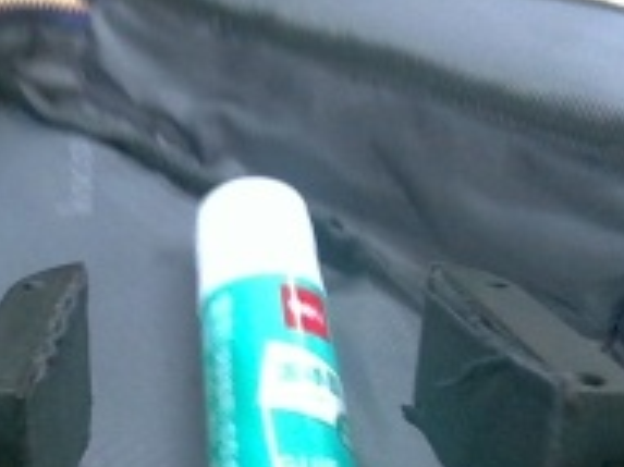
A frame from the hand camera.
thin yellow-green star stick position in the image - no thin yellow-green star stick visible
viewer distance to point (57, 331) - 78 mm
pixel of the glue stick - (272, 426)
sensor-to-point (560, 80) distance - 153 mm
